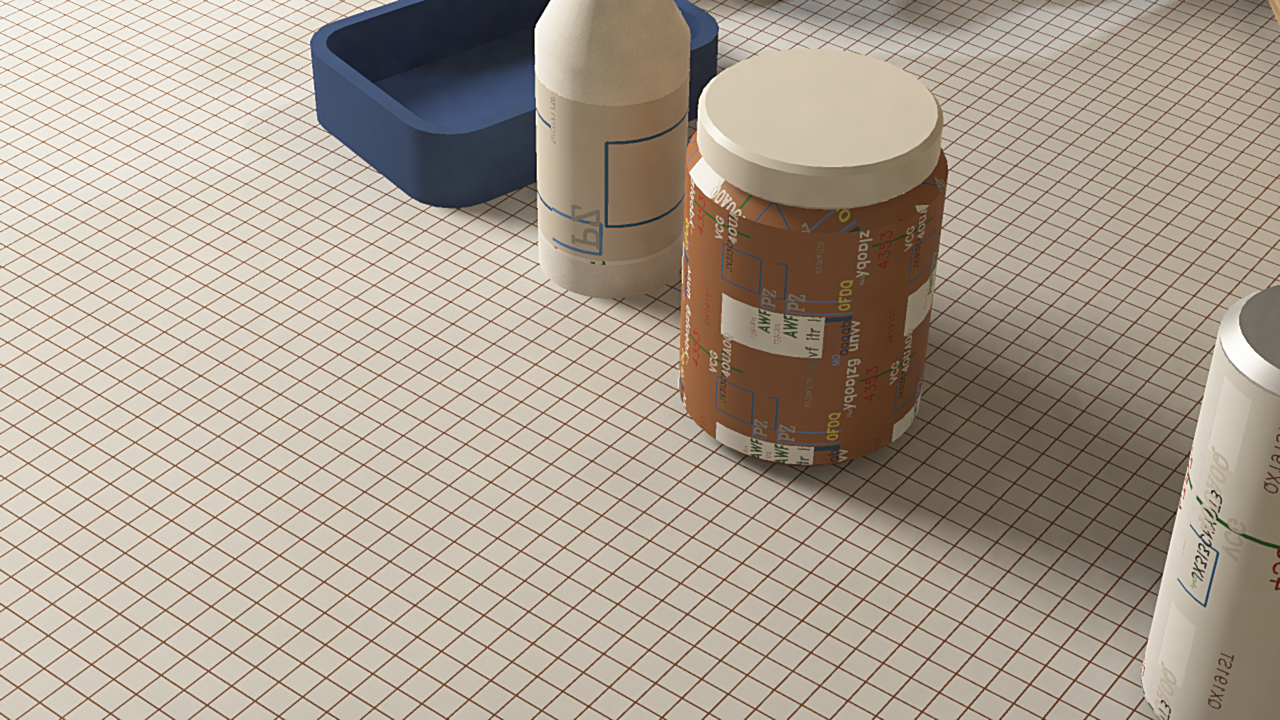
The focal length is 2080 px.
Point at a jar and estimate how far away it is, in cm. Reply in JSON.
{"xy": [810, 255], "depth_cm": 63.1}
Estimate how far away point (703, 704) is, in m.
0.604
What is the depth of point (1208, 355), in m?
0.741
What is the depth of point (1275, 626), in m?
0.552
